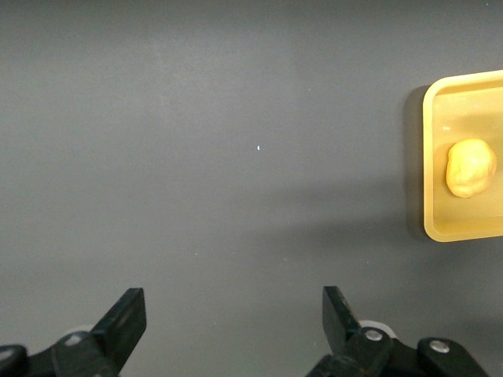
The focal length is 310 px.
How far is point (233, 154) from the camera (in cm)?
50.9
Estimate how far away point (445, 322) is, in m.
0.572
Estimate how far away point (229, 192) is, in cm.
52.3
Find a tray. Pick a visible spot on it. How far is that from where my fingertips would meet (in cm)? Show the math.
Where the fingertips would meet: at (234, 306), depth ~ 16.4 cm
Tray: at (431, 157), depth ~ 48.0 cm
Forward = object depth - fingertip depth = 48.0 - 16.4 = 31.6 cm
Right of the fingertips ~ 29.1 cm
Down from the fingertips ~ -11.7 cm
Total distance = sqrt(forward**2 + right**2 + down**2) = sqrt(31.6**2 + 29.1**2 + (-11.7)**2) = 44.5 cm
